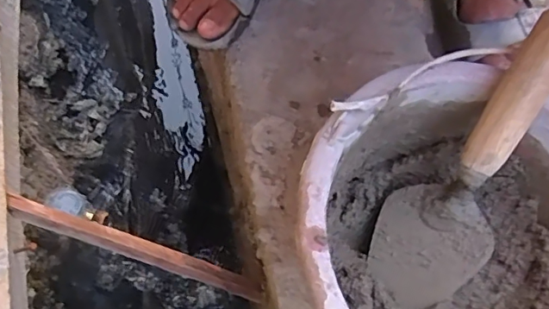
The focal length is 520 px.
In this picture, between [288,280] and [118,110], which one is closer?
[288,280]

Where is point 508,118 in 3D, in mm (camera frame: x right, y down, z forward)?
(163, -25, 385)

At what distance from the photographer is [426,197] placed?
0.46 m

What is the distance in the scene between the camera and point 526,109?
0.38 metres

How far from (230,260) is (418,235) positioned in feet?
1.30

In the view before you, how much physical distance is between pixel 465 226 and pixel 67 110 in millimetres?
706

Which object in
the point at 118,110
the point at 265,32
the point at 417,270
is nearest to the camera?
the point at 417,270

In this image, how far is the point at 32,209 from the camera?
469 mm

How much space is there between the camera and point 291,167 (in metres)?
0.52

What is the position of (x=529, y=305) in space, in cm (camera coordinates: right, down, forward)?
(19.8, 12.0, 42.9)

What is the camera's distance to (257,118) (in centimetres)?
53.4

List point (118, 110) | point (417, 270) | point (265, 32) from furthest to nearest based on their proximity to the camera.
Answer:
point (118, 110)
point (265, 32)
point (417, 270)

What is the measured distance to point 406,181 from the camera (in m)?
0.48

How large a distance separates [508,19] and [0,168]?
1.752 feet

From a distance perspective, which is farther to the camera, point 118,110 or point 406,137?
point 118,110

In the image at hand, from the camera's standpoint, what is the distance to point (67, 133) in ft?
2.88

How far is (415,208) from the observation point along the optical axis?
46.1 centimetres

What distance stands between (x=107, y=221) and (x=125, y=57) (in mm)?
304

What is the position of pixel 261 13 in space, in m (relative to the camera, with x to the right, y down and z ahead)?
(-0.017, -0.157, 0.580)

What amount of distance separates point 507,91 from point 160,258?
361 millimetres

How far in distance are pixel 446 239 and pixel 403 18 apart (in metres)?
0.27

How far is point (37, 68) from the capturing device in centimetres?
90.8
